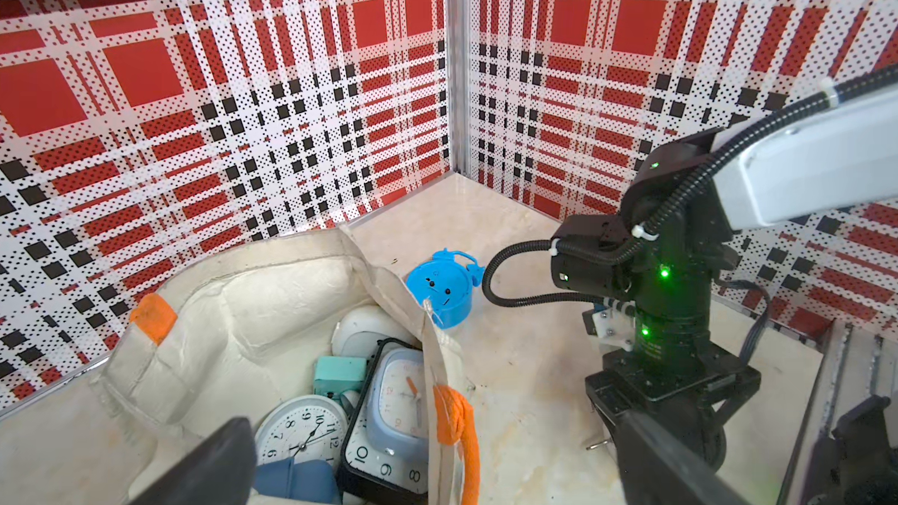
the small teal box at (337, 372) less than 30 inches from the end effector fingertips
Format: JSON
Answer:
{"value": true}
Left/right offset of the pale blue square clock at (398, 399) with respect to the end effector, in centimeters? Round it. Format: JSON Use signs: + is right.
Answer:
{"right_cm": -3}
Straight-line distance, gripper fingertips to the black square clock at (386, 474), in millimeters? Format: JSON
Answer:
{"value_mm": 306}
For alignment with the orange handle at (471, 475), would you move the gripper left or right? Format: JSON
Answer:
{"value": "right"}
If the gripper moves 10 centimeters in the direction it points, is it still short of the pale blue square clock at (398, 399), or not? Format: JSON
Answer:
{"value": true}
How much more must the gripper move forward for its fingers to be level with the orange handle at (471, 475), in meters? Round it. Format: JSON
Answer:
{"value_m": 0.11}
